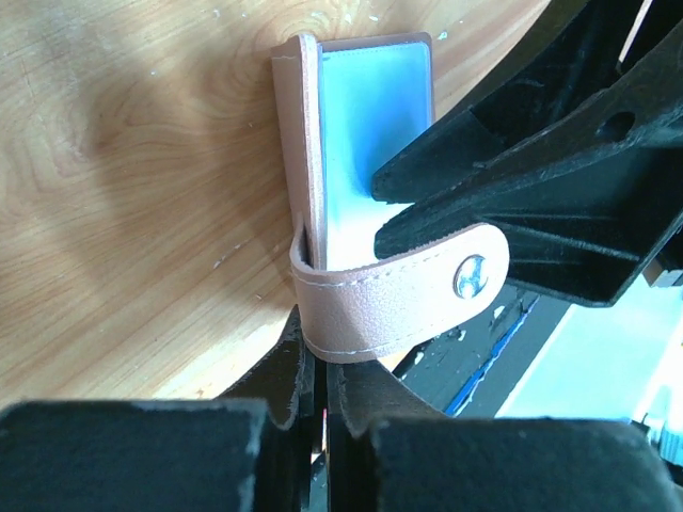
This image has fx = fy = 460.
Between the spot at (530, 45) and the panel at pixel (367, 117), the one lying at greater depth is the panel at pixel (367, 117).
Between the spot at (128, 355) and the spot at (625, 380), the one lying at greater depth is the spot at (625, 380).
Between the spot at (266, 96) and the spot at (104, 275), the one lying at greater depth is the spot at (266, 96).
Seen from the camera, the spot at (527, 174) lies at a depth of 5.0 inches.
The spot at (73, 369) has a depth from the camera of 5.3 inches.
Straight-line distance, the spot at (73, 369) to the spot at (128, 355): 0.6 inches.
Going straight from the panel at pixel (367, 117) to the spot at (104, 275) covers 4.3 inches.
